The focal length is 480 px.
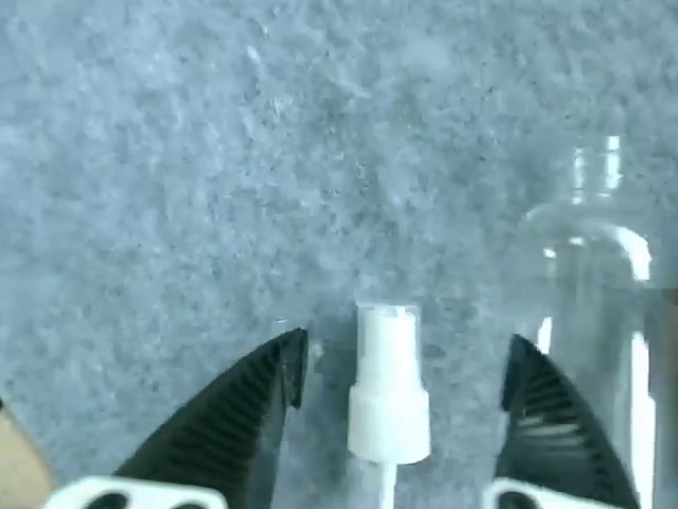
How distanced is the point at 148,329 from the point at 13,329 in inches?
1.69

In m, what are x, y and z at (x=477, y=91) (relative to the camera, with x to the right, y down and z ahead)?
(0.038, -0.050, 0.147)

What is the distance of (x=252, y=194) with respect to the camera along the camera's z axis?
148 millimetres

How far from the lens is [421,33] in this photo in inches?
5.80

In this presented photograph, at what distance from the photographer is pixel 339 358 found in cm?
14.8

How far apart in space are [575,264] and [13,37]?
0.19 m

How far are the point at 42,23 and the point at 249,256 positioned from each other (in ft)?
0.32

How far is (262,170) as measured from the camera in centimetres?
14.8

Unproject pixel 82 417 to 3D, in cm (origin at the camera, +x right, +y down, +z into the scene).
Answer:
(-8.4, 5.1, 14.9)

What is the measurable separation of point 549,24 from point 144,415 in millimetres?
173

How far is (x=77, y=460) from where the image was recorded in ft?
0.49

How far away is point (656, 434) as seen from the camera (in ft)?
0.48

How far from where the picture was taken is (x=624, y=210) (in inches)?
5.77

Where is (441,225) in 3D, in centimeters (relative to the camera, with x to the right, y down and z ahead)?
(2.8, -0.9, 14.7)

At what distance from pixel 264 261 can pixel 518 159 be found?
84 millimetres

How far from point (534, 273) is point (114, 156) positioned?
0.440 ft

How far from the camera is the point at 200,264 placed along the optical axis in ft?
0.49

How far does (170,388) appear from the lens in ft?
0.49
